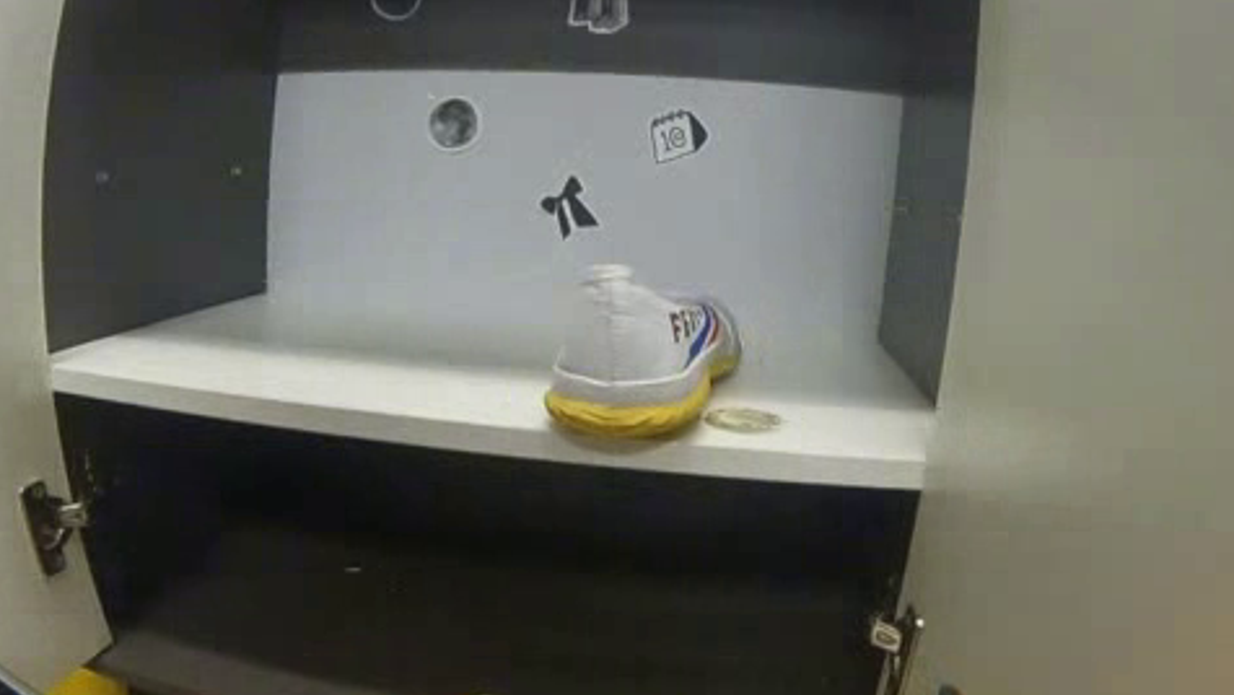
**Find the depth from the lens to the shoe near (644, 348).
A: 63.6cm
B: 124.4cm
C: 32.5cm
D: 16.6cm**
C

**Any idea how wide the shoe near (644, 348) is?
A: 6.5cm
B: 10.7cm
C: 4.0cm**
A

